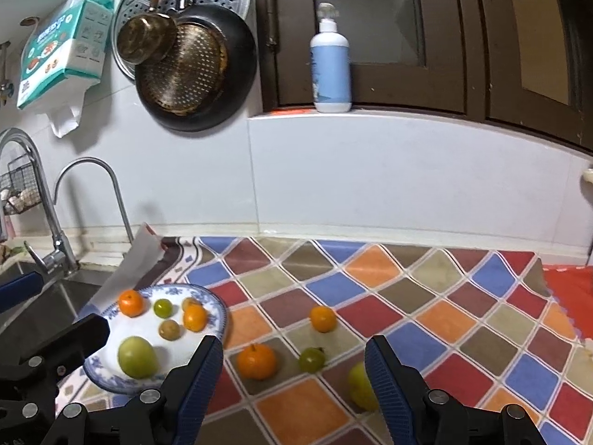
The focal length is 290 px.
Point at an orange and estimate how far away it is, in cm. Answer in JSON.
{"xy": [257, 359], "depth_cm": 27.8}
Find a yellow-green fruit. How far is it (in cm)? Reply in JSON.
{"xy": [363, 397], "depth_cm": 23.4}
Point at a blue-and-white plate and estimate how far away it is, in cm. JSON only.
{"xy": [103, 369], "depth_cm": 28.1}
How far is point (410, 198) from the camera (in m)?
0.43
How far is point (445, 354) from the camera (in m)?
0.29
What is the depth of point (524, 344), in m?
0.28
